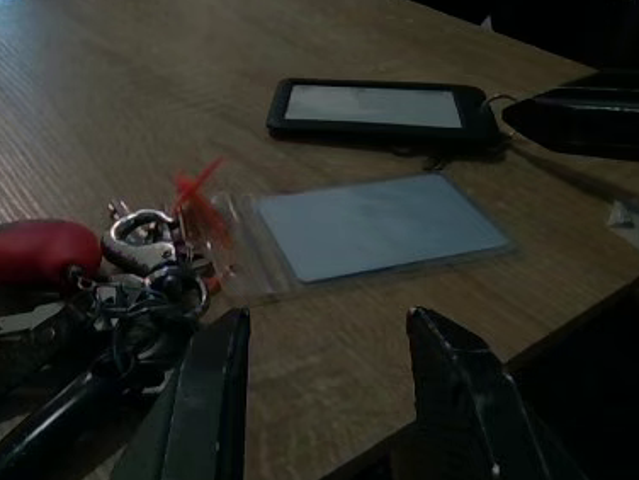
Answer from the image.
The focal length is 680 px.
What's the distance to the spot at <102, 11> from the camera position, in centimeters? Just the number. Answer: 45.6
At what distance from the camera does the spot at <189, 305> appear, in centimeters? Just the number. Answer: 20.5
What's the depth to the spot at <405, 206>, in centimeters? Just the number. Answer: 28.5
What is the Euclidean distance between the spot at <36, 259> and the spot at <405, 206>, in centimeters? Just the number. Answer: 14.6
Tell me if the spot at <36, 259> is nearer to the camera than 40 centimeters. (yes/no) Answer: Yes.
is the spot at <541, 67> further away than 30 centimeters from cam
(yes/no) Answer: Yes.
